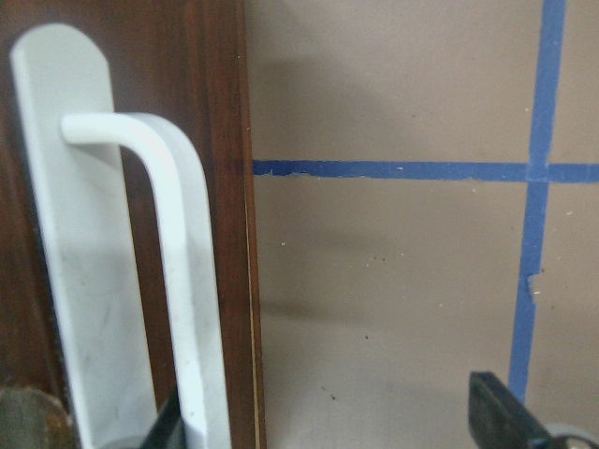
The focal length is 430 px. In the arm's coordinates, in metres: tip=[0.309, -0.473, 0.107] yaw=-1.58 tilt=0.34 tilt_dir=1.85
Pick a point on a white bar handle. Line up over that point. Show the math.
White bar handle: at (167, 154)
Going straight down, the gripper lands at: (380, 289)
Gap right in the picture ≈ -0.029 m
Gap up in the picture ≈ 0.086 m
Picture right, in the arm's axes = (cos(yaw), sin(yaw)) = (cos(-1.58), sin(-1.58)) = (-0.009, -1.000)
Picture up, in the arm's axes = (-sin(yaw), cos(yaw)) = (1.000, -0.009)
Move = gap right × picture right + gap up × picture up = -0.029 × (-0.009, -1.000) + 0.086 × (1.000, -0.009) = (0.086, 0.028) m
Target = tip + move = (0.309, -0.473) + (0.086, 0.028) = (0.395, -0.445) m
Length of the move = √(0.086² + 0.028²) = 0.090 m
Lined up already (within 0.02 m)? 0.090 ≥ 0.02, so no
